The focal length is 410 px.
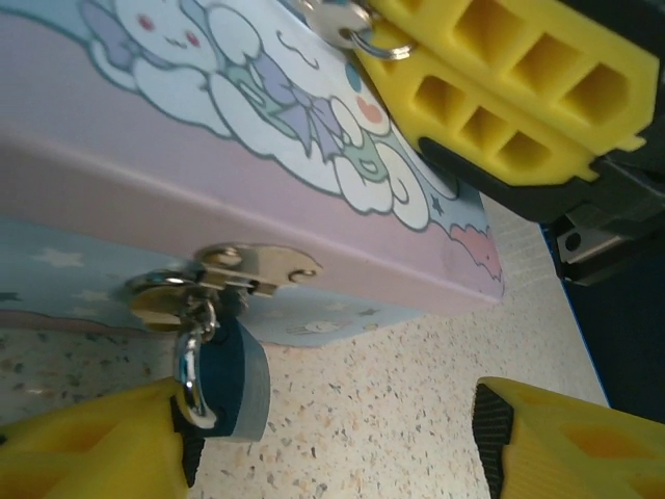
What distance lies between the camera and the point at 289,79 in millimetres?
71

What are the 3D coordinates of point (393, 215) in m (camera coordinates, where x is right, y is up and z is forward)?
(0.012, 0.007, 0.081)

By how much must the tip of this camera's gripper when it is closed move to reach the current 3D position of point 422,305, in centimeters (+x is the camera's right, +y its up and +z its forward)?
(2.1, 2.0, 0.6)

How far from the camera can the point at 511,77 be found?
0.253 feet

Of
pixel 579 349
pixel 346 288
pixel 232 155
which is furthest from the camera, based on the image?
pixel 579 349

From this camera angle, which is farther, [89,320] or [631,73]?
[89,320]

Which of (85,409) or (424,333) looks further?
(424,333)

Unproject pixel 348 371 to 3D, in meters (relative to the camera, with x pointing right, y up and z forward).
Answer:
(0.007, -0.051, 0.168)

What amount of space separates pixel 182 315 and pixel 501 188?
7.9 centimetres

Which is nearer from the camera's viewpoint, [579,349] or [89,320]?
[89,320]

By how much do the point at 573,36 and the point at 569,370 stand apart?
471 mm

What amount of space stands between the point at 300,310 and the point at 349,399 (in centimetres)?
7.6

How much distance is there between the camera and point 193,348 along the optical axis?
0.244 feet

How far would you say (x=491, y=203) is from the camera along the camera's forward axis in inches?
17.69

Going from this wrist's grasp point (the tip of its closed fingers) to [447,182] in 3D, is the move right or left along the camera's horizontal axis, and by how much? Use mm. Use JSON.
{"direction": "right", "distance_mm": 30}

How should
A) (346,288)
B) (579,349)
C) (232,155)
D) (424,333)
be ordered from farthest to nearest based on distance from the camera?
1. (579,349)
2. (424,333)
3. (346,288)
4. (232,155)

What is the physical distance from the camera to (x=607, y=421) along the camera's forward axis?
6.8 centimetres

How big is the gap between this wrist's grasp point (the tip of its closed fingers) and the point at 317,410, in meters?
0.06

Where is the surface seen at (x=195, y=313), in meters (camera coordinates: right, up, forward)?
(-0.026, -0.012, 0.077)

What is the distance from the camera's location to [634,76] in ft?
0.22

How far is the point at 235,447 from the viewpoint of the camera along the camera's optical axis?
118mm

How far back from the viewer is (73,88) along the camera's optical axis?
4.1 cm

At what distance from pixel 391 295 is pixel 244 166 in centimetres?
4.7

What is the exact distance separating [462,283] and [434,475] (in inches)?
5.34

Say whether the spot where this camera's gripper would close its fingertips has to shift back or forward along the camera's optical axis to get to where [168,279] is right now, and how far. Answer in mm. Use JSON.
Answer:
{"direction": "back", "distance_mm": 23}

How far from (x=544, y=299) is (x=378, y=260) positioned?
1.563ft

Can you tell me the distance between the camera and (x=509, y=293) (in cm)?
37.7
